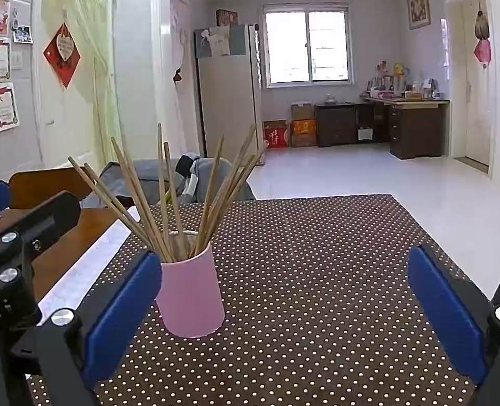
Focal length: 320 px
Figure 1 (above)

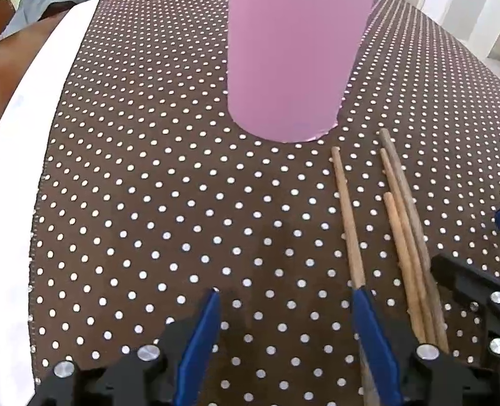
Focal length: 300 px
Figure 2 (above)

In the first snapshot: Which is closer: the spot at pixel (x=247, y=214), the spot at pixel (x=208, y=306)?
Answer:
The spot at pixel (x=208, y=306)
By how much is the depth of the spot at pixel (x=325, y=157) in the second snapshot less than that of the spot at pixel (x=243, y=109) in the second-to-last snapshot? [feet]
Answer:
11.4 ft
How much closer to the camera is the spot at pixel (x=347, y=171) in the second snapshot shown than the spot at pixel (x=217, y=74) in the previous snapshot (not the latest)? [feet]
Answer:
11.1 ft
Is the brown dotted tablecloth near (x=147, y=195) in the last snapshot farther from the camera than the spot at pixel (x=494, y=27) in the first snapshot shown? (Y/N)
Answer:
N
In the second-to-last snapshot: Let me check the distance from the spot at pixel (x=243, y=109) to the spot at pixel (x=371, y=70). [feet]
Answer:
About 8.0 ft
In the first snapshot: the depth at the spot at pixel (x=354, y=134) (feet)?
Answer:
About 14.9 ft
